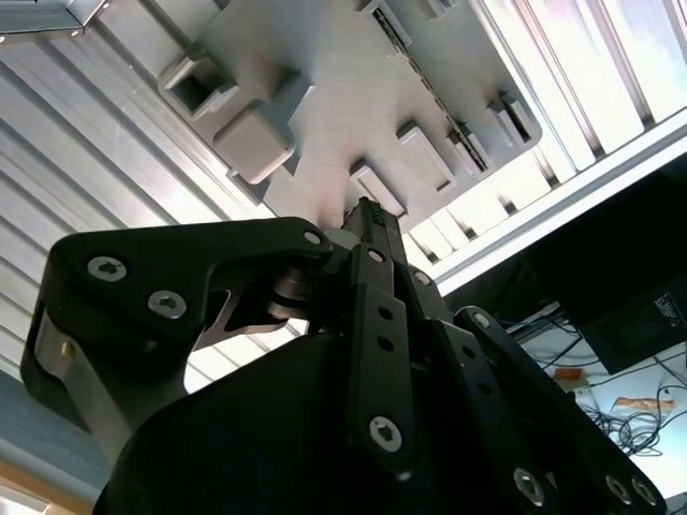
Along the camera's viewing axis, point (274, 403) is 7.1 cm out.
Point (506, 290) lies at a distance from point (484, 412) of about 138.8 cm.
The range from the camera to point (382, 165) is 34.0 cm.
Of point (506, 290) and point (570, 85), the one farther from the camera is point (506, 290).
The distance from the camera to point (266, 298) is 11.4 cm.
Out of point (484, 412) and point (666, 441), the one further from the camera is point (666, 441).
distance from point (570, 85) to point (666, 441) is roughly 180.6 cm
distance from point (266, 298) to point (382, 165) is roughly 24.6 cm
